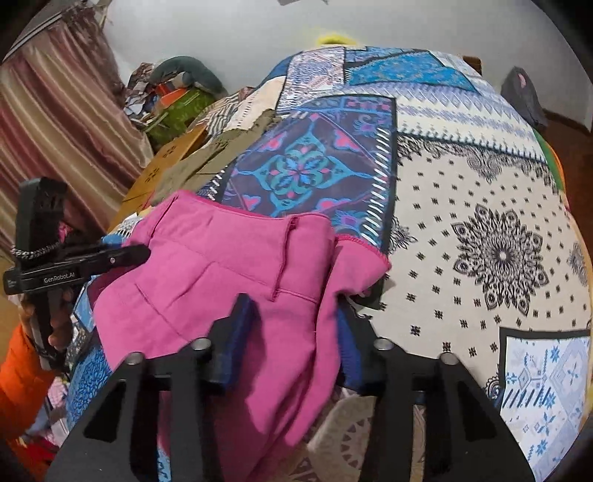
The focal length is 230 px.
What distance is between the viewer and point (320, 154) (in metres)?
0.243

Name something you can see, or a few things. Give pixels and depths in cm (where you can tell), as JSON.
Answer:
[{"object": "striped curtain", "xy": [55, 122]}, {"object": "patchwork bedspread", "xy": [482, 229], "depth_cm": 14.5}]

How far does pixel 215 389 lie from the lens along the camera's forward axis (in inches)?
2.39

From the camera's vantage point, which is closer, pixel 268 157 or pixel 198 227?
pixel 198 227

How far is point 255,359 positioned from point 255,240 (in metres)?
0.069

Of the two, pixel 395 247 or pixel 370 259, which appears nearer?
pixel 370 259

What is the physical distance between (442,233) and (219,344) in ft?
0.583

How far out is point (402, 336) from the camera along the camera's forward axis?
0.392ft

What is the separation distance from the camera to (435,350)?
0.105 meters

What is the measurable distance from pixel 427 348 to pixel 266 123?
35.8 cm

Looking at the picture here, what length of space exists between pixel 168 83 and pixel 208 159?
148.6 cm

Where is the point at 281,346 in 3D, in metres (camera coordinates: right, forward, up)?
(-0.004, 0.100, -0.047)

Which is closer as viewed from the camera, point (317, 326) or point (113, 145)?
point (317, 326)

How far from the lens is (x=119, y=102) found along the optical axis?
4.039 ft

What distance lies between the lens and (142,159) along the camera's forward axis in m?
1.438

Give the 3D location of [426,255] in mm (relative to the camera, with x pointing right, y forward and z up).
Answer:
(104, 152, -7)

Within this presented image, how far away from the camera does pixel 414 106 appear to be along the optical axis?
0.734 ft

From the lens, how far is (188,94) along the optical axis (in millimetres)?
1275
